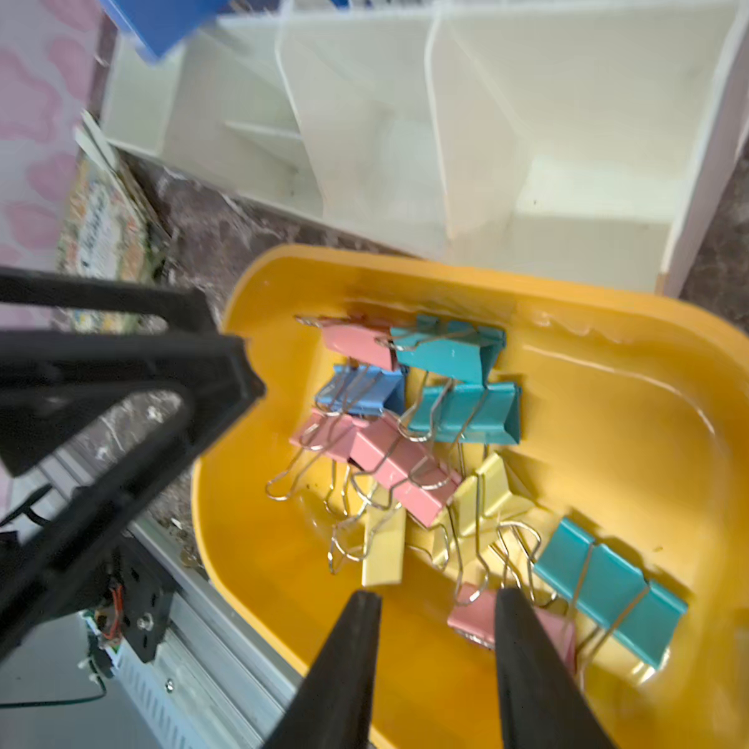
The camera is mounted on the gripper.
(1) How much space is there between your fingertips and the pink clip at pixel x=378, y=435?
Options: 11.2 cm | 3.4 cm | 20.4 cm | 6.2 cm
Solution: 11.2 cm
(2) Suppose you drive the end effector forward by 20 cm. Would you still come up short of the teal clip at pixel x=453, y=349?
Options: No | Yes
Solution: No
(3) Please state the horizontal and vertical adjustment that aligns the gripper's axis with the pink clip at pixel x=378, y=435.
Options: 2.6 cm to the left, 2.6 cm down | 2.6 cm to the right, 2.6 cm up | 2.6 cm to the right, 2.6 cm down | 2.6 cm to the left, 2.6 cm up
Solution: 2.6 cm to the left, 2.6 cm down
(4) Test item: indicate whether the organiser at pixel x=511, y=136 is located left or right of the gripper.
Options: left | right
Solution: right
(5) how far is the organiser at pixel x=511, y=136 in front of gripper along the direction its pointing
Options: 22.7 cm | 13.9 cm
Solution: 13.9 cm
